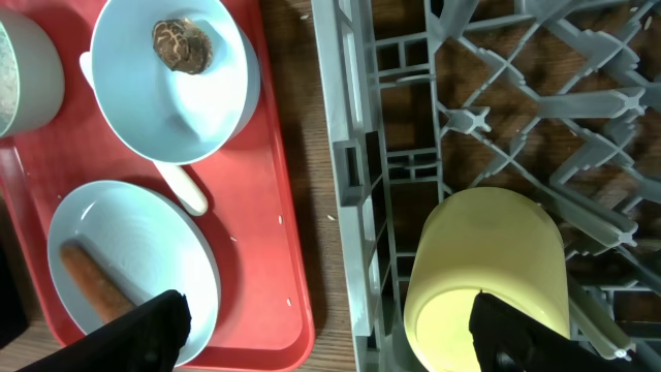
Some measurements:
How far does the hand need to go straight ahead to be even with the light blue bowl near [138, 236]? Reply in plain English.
Roughly 18.8cm.
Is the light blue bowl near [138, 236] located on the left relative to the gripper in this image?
yep
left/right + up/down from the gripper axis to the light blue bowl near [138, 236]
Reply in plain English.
Go 17.6cm left and 10.0cm down.
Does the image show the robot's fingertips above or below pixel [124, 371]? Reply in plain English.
The robot's fingertips appear above pixel [124, 371] in the image.
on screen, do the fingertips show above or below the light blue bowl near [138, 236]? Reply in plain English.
The fingertips appear below the light blue bowl near [138, 236] in the picture.
